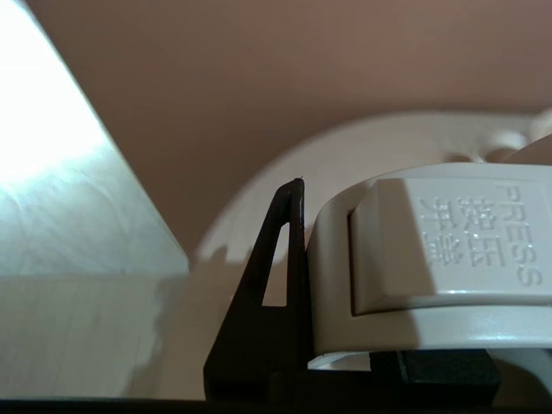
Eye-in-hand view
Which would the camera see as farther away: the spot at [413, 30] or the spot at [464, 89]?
the spot at [464, 89]
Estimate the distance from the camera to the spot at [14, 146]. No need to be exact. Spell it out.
one hundred forty-nine centimetres
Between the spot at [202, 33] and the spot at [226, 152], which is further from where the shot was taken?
the spot at [226, 152]
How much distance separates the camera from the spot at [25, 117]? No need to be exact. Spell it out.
one hundred fifty-five centimetres
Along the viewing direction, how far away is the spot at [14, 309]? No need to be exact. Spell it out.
one hundred twenty centimetres
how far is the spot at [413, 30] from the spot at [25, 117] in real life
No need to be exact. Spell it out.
one hundred sixty-four centimetres
